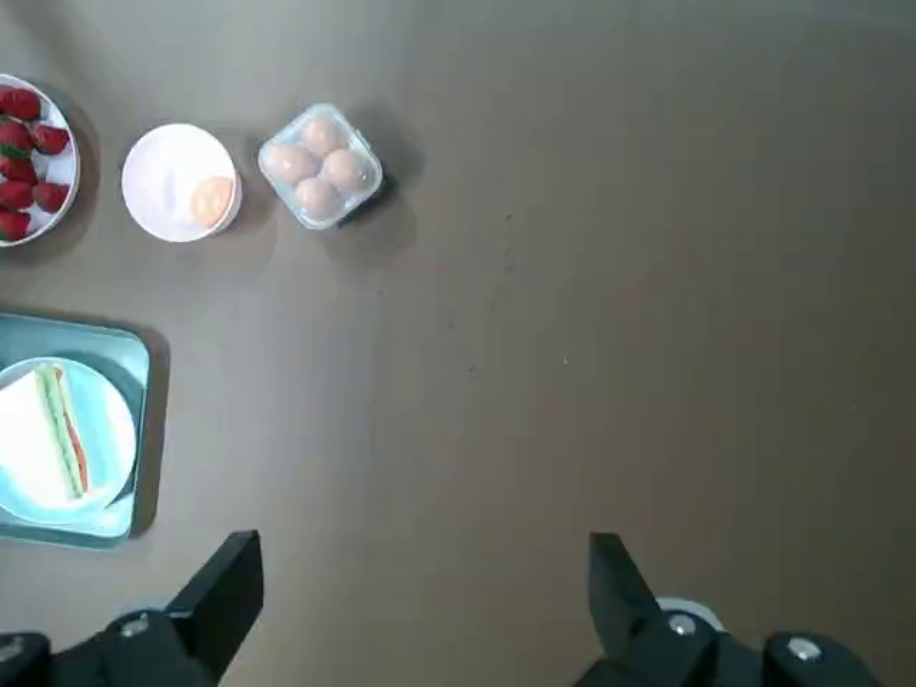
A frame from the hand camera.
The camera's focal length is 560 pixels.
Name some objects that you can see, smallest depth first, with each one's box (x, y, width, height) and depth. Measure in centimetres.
1. egg: [263, 145, 56, 40], 54.9 cm
2. egg: [302, 119, 44, 38], 55.1 cm
3. egg: [323, 149, 49, 46], 55.4 cm
4. egg: [295, 177, 47, 45], 55.6 cm
5. clear plastic egg carton: [258, 103, 126, 127], 55.8 cm
6. egg: [190, 176, 43, 52], 58.3 cm
7. sandwich: [0, 364, 89, 143], 58.4 cm
8. red strawberry: [0, 180, 33, 30], 58.5 cm
9. red strawberry: [31, 125, 39, 30], 58.6 cm
10. white bowl: [122, 123, 120, 120], 58.9 cm
11. red strawberry: [33, 183, 37, 30], 59.0 cm
12. red strawberry: [0, 210, 30, 32], 59.1 cm
13. white plate: [0, 74, 80, 175], 59.9 cm
14. light blue plate: [0, 358, 136, 166], 60.7 cm
15. blue tray: [0, 312, 152, 236], 61.5 cm

